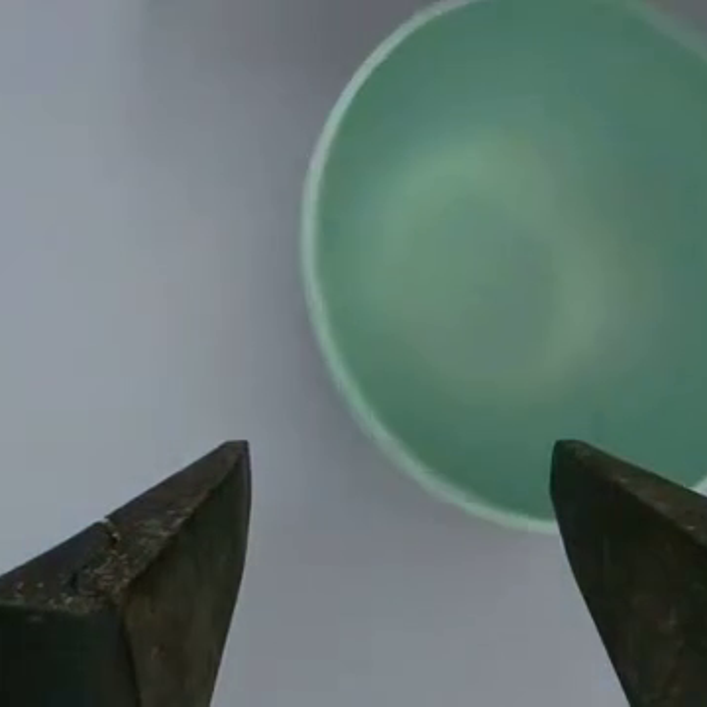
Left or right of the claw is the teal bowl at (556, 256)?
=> right
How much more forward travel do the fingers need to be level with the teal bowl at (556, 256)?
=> 0.159 metres
